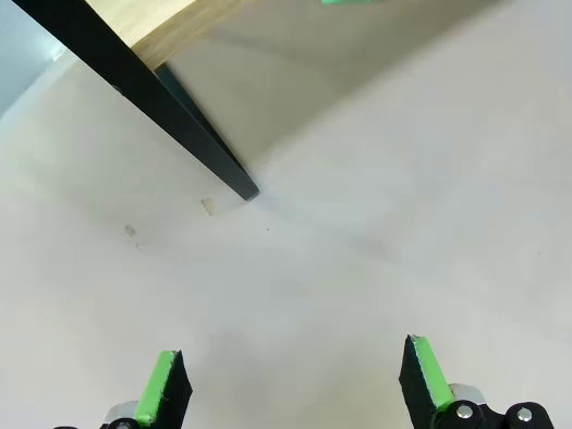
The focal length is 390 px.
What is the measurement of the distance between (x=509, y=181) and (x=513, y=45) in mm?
117

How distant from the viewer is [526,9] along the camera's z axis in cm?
25.9

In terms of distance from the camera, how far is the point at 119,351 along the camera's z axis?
24.8 cm

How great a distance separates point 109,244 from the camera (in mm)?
264

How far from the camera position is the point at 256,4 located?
291mm

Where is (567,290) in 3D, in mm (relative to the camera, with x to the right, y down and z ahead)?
(190, 46, 214)

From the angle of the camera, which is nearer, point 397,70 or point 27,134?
point 397,70

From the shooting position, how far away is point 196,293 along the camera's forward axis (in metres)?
0.249

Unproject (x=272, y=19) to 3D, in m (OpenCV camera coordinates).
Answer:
(-0.009, -0.155, 0.286)

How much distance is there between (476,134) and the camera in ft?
0.801

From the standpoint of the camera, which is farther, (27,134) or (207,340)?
(27,134)

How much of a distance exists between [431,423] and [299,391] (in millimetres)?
145

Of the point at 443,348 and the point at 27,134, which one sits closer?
the point at 443,348

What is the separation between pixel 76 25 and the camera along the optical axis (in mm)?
82

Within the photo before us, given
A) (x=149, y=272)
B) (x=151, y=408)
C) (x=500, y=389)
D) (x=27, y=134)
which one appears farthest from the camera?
(x=27, y=134)

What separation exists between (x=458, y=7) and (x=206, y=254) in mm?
274

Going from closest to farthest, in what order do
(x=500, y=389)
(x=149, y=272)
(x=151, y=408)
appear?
1. (x=151, y=408)
2. (x=500, y=389)
3. (x=149, y=272)

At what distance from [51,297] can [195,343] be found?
0.414 ft

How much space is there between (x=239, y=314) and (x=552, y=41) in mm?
325

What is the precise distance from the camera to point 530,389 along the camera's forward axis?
0.206m

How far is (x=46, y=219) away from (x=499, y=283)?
336 millimetres

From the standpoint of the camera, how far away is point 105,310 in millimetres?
255

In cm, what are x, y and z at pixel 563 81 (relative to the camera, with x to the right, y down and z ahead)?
(21.6, -10.9, 24.1)
